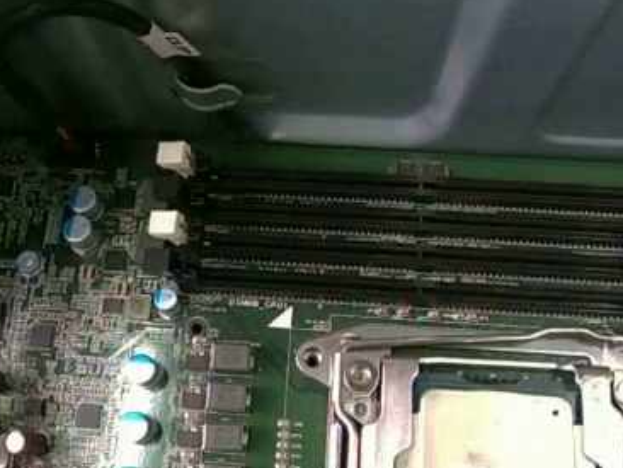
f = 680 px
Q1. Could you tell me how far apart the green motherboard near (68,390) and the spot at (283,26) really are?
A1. 10.8 centimeters

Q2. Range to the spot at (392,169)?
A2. 19.8 centimeters

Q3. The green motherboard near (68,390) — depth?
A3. 17.6 centimeters

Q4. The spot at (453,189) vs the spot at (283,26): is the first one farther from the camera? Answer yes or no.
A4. yes

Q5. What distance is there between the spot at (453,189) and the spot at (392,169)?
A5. 1.8 centimeters

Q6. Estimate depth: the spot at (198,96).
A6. 18.4 centimeters

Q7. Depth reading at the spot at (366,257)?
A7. 18.8 centimeters

